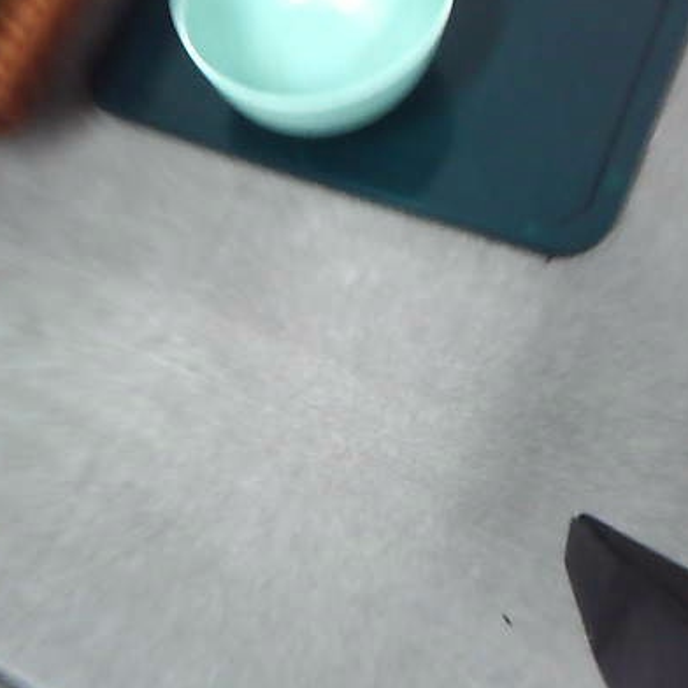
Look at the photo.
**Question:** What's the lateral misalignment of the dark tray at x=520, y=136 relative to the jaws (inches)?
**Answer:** 4.3 in to the right

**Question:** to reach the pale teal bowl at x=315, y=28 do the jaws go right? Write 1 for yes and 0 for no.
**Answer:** 1

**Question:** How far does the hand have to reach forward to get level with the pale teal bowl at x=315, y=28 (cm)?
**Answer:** approx. 30.9 cm

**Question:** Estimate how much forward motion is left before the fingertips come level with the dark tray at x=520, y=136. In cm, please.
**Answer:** approx. 26.1 cm

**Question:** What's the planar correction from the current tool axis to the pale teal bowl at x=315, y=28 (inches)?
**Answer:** 0.7 in to the right, 3.1 in up

